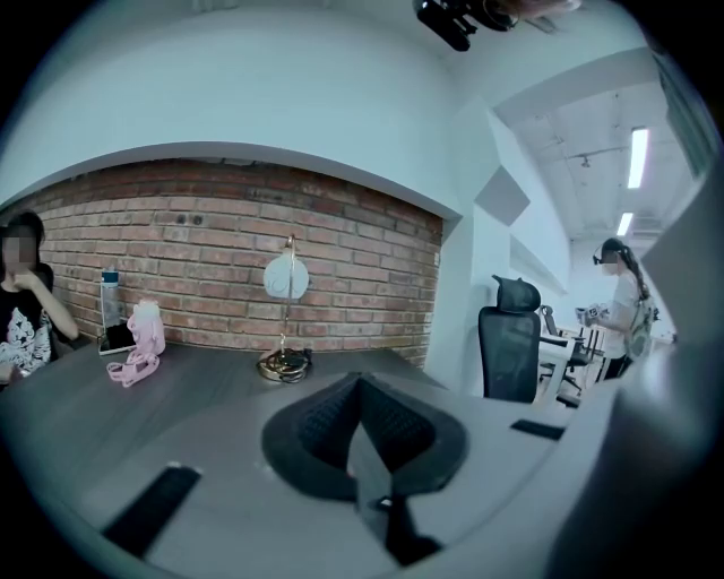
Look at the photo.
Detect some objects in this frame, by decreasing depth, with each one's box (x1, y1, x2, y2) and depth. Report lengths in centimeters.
1. gold metal stand: [257, 234, 310, 382], 43.9 cm
2. white round tag: [264, 249, 309, 299], 43.5 cm

